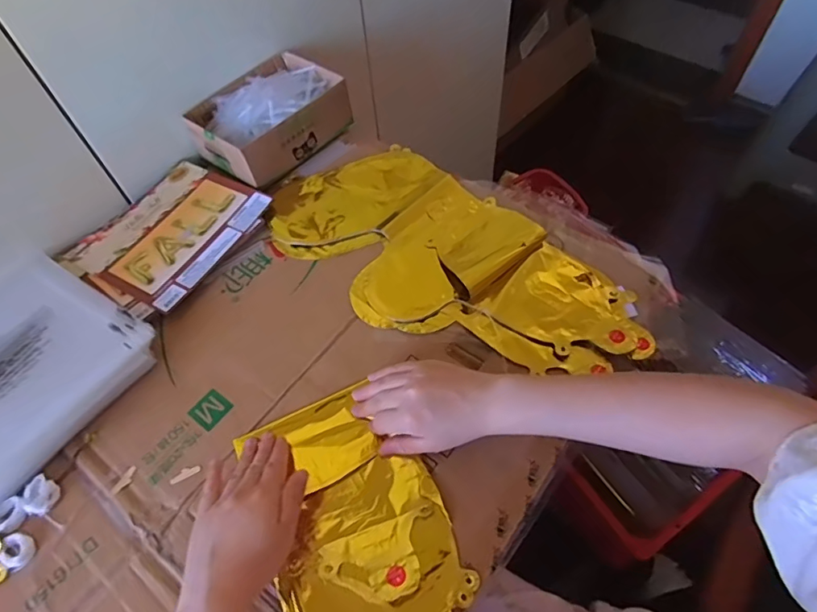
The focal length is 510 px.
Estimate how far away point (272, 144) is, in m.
0.643
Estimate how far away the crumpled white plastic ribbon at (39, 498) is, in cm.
45.5
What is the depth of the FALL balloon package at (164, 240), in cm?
61.5
